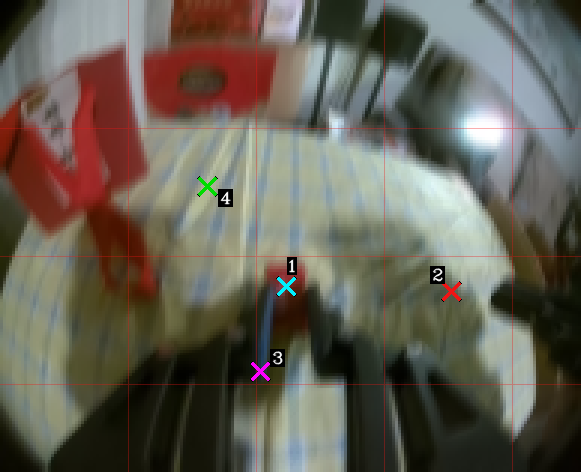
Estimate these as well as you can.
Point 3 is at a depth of 6.4 cm.
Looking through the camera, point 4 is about 16.9 cm away.
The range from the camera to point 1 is 12.4 cm.
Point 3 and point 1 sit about 6.3 cm from each other.
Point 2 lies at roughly 15.3 cm from the camera.
